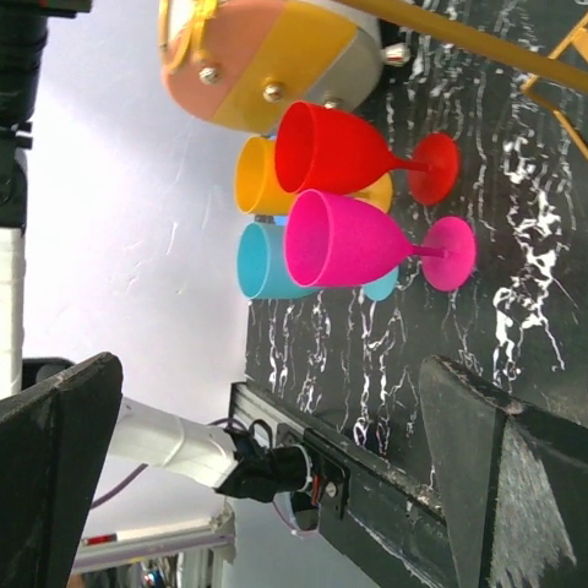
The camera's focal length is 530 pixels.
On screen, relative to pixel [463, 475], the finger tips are higher.
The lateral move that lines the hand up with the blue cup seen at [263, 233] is 22 millimetres left.
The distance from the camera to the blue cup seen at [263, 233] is 570 millimetres.
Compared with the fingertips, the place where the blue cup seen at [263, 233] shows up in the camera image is higher.
